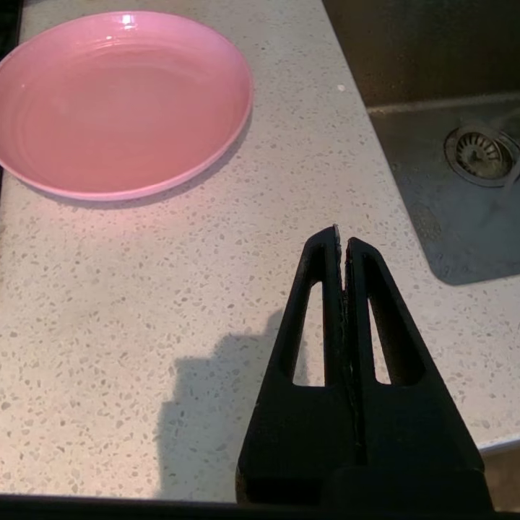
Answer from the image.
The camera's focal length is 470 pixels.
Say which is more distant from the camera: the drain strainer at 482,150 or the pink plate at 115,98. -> Looks like the drain strainer.
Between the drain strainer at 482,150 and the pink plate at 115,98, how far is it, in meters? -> 0.519 m or so.
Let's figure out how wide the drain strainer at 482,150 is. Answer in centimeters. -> 9.8 cm or so.
